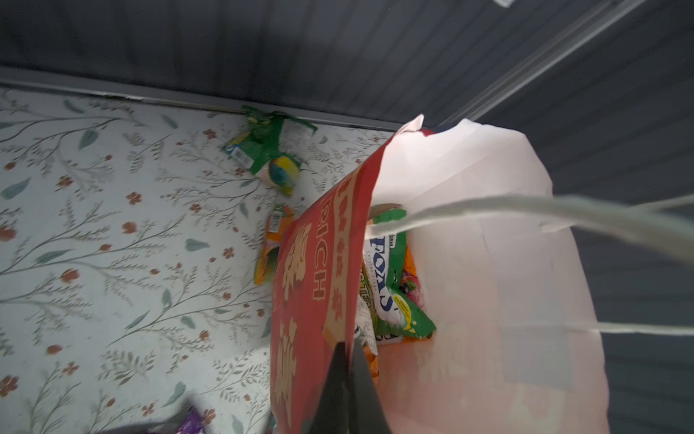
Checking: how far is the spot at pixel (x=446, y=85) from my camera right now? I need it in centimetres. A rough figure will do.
approximately 59 cm

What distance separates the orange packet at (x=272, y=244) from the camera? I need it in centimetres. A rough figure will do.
approximately 38 cm

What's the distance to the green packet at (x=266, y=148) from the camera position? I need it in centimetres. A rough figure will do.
approximately 40 cm

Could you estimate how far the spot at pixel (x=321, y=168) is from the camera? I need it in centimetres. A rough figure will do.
approximately 51 cm

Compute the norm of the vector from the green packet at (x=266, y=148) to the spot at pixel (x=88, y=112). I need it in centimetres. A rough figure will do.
approximately 24 cm

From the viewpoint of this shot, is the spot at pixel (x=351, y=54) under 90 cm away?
yep

